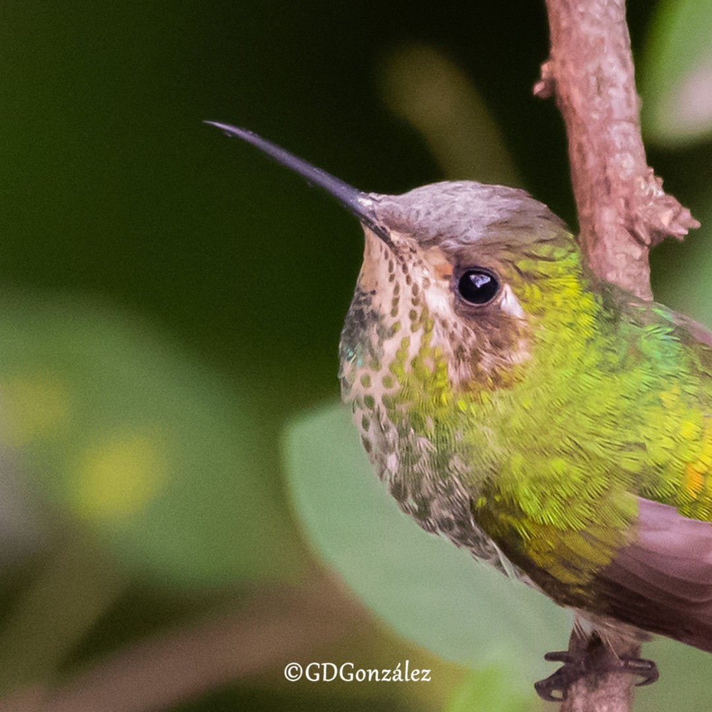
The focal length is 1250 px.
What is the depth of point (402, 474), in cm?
12.4
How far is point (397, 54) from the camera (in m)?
0.128
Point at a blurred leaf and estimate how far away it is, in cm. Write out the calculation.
Position in the image: (411, 561)
Endpoints: (283, 445), (542, 676)
Size in the image = √((542 - 283)² + (676 - 445)²) = 347 px
Physical size ≈ 3.6 cm
Distance = focal length · physical size / size in the image = 1250 · 3.6 / 347 = 13.0 cm
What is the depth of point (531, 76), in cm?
12.9
